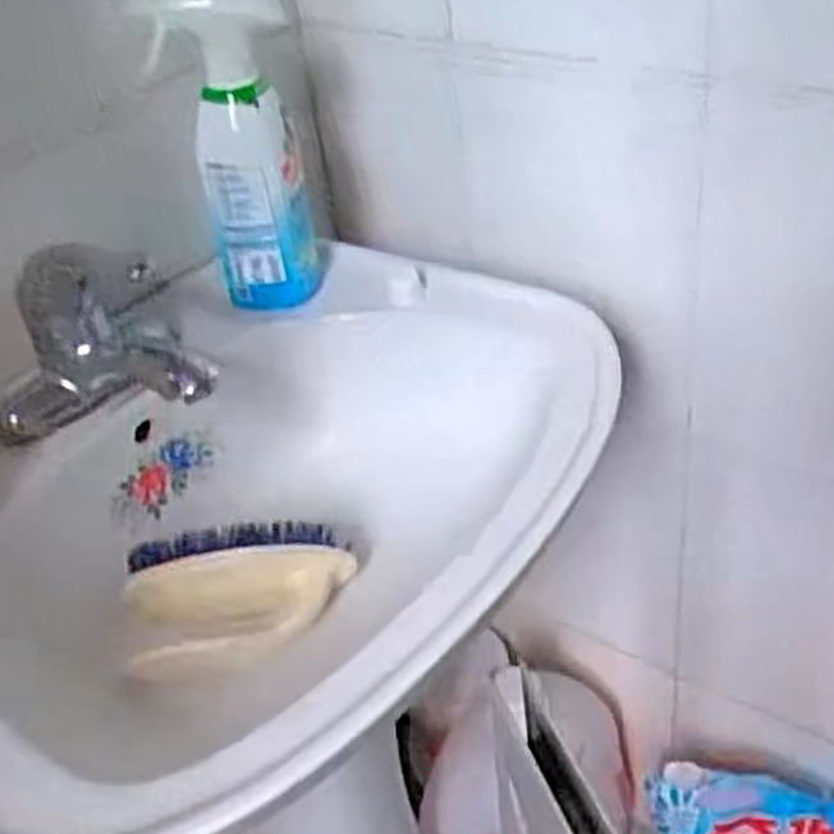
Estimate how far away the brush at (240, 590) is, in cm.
65.1
